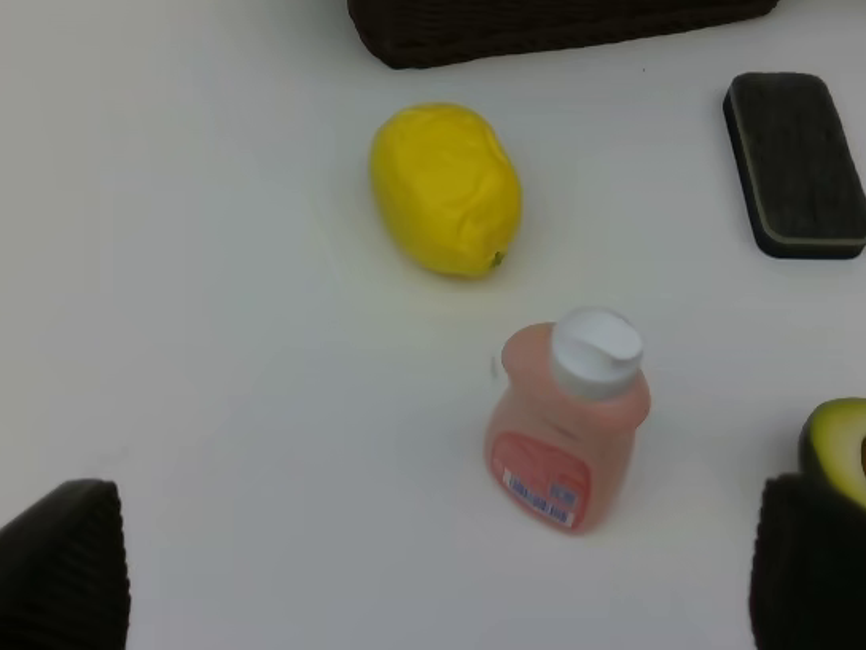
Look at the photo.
Q1. Does the eraser or the pink bottle sit farther from the camera?
A1. eraser

Q2. How wide is the eraser, so I know how far to open the claw? (in inches) Number only.
A2. 2.2

